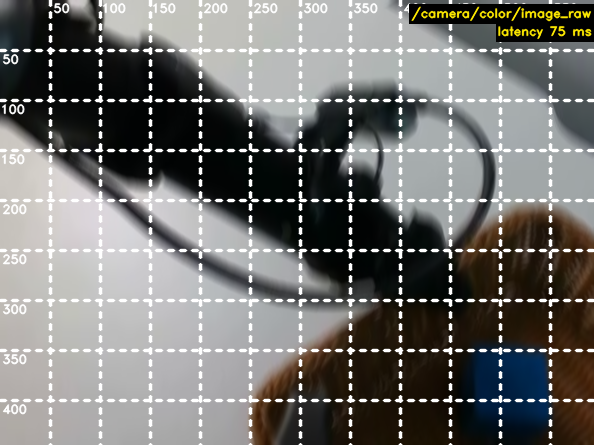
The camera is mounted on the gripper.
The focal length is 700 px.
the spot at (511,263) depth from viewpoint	558 mm.
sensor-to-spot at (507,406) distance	458 mm.
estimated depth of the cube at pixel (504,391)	463 mm.
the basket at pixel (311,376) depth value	484 mm.
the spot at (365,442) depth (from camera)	499 mm.
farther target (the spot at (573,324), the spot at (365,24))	The spot at (365,24).
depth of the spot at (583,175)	654 mm.
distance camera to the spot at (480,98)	714 mm.
